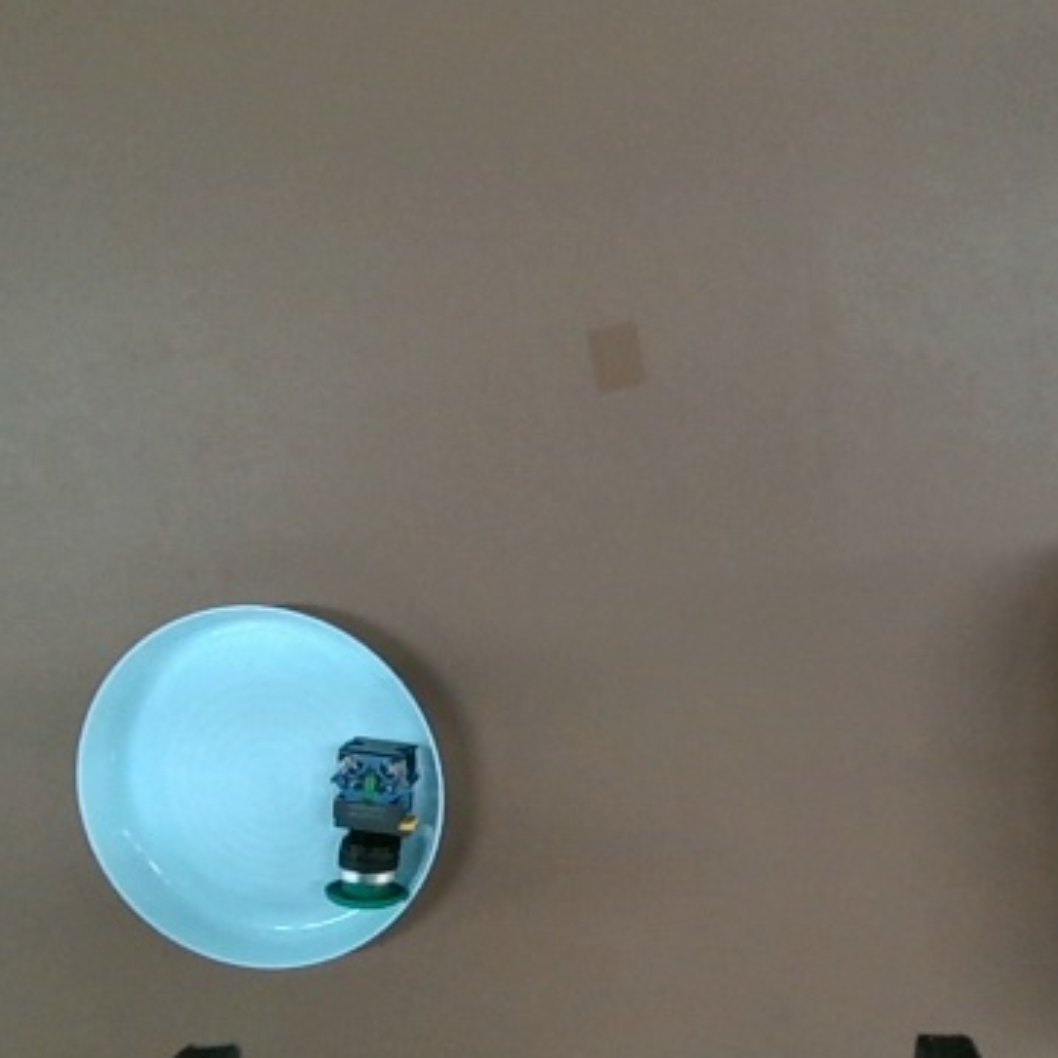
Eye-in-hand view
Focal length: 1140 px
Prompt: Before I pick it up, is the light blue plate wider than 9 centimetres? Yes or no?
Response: Yes.

